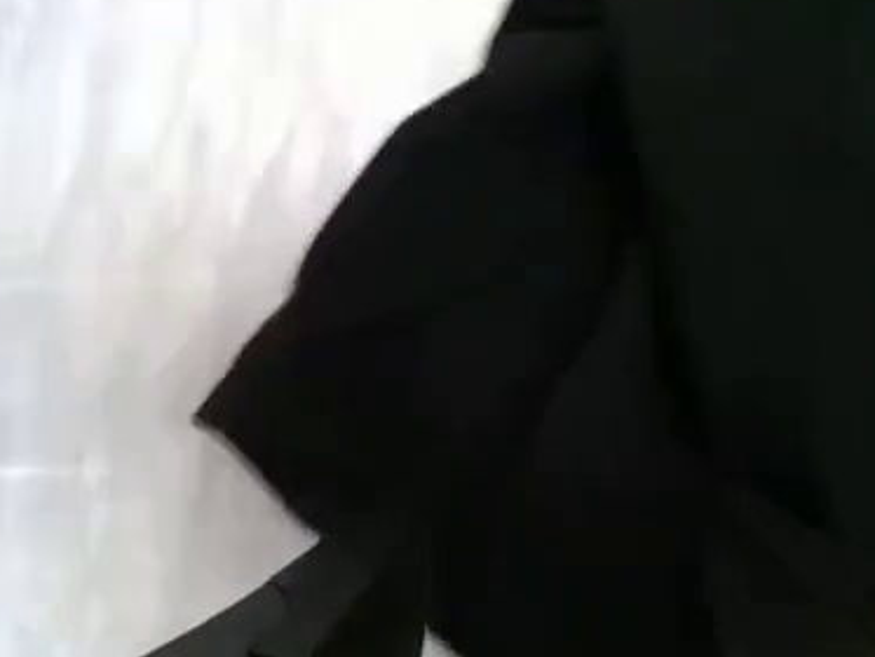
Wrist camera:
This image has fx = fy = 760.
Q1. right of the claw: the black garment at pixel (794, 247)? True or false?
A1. true

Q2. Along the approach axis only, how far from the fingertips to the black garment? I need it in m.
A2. 0.037m

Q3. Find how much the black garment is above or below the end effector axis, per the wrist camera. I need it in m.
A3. up by 0.033m

